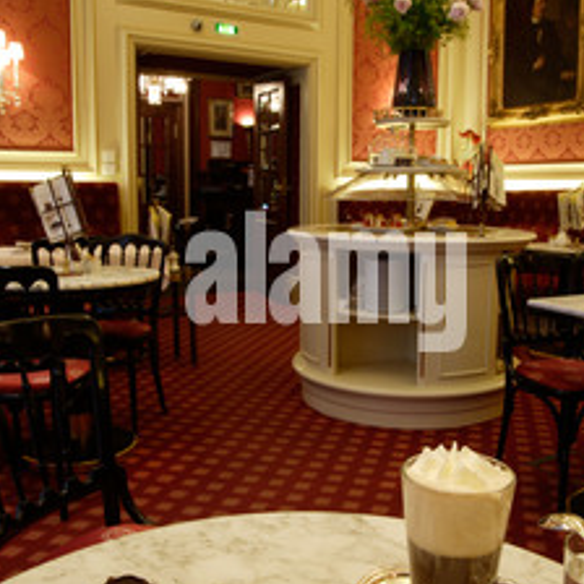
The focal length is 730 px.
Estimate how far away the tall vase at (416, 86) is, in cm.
382.0
